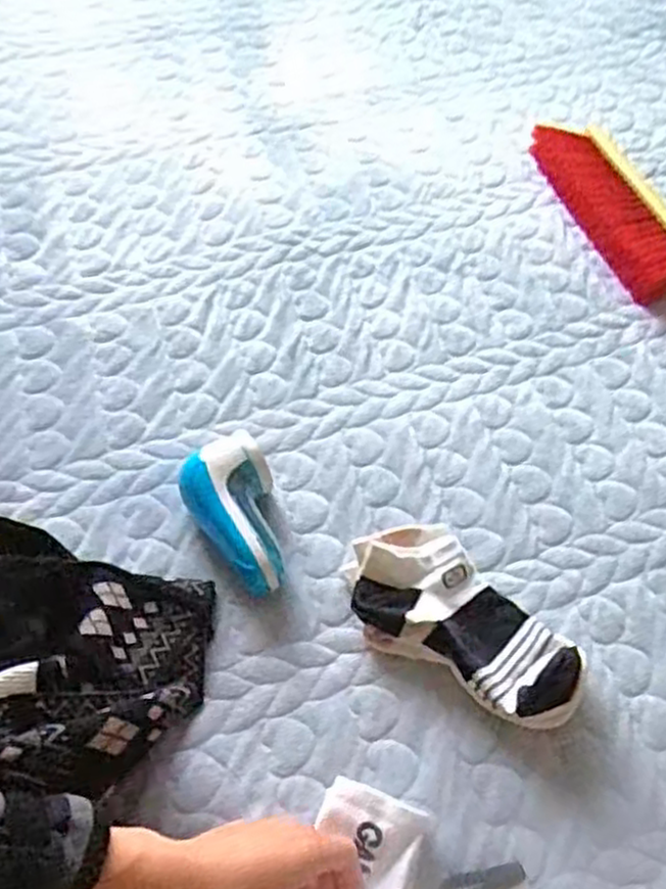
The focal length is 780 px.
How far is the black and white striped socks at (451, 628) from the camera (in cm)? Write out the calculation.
Edges: (356, 540), (562, 725)
True size ~ 20.7 cm
Apparent size = sqrt((562 - 356)**2 + (725 - 540)**2) = 277 px
Depth = focal length * true size / apparent size = 780 * 20.7 / 277 = 58.3 cm
